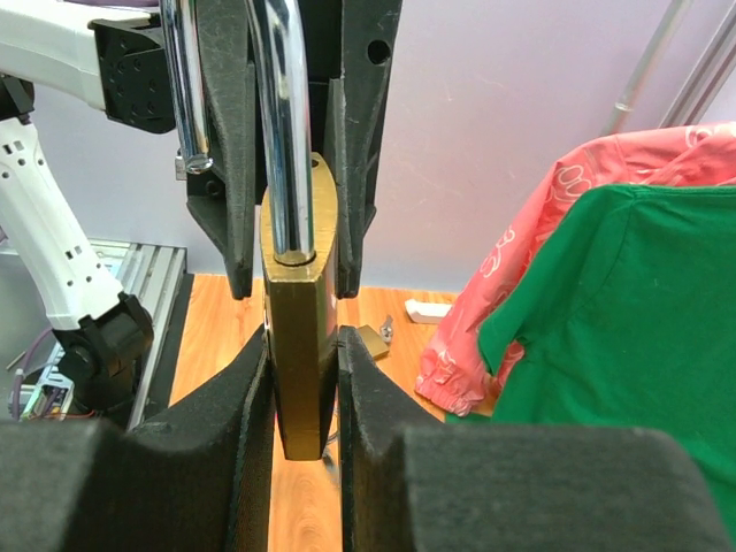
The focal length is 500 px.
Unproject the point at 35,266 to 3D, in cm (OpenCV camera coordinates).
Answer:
(-31.0, -0.9, 43.5)

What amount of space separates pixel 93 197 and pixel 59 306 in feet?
1.170

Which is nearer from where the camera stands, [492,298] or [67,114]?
[492,298]

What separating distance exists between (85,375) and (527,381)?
0.474m

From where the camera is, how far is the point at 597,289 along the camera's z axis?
1.575ft

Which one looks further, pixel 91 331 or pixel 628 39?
pixel 628 39

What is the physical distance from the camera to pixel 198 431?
0.071 m

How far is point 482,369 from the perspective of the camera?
0.621m

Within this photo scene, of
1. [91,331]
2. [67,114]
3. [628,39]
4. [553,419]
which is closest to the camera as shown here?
[91,331]

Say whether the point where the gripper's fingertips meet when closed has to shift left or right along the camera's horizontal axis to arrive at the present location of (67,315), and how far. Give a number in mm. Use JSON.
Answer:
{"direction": "left", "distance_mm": 271}

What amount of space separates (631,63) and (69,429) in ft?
2.800

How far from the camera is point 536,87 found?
0.726m

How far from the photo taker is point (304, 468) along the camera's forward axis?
564mm

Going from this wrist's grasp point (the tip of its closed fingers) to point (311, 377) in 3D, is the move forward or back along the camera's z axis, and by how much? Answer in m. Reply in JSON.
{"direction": "back", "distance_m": 0.042}

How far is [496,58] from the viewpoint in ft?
2.267

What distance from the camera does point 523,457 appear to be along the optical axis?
0.110ft

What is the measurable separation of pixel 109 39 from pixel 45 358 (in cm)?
46.7

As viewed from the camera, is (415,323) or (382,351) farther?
(415,323)

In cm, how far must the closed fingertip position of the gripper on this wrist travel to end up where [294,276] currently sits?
6.1

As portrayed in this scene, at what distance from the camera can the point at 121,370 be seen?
1.680 ft

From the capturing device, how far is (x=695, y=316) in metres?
0.452

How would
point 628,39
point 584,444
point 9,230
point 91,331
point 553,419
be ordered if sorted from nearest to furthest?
point 584,444 → point 9,230 → point 91,331 → point 553,419 → point 628,39

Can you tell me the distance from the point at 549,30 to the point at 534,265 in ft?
1.244

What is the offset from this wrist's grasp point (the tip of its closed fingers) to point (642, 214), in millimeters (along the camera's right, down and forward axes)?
(244, -70, 277)

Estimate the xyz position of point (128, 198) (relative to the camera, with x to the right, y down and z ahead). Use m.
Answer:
(-0.377, -0.122, 0.749)

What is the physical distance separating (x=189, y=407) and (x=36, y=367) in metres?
0.630

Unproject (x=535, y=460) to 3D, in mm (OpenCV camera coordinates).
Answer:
(11, 12, 33)
